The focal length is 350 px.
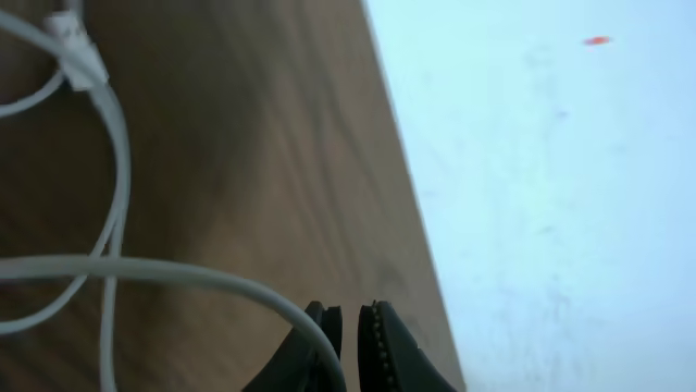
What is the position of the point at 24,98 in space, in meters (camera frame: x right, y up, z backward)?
(-0.121, 0.036, -0.130)

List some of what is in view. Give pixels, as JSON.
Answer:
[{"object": "white cable", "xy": [121, 174]}]

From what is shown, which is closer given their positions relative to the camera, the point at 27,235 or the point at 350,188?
the point at 27,235

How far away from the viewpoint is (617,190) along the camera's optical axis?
0.30m

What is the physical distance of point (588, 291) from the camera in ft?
1.22

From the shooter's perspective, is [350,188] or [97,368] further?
[350,188]

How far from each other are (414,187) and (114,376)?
12.33 inches

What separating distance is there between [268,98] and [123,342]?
0.510ft

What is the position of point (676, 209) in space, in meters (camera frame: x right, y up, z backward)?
(0.265, -0.011, -0.284)

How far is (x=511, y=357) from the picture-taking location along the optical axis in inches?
19.88

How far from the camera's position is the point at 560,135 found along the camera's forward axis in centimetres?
29.2

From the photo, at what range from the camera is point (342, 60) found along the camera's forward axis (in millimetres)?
291

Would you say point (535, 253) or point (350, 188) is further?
point (535, 253)

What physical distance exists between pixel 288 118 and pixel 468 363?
1.686ft

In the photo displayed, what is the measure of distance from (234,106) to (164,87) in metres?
0.04

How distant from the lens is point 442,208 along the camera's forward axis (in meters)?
0.40

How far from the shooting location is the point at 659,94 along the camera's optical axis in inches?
9.65

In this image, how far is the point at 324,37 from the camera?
0.27 meters
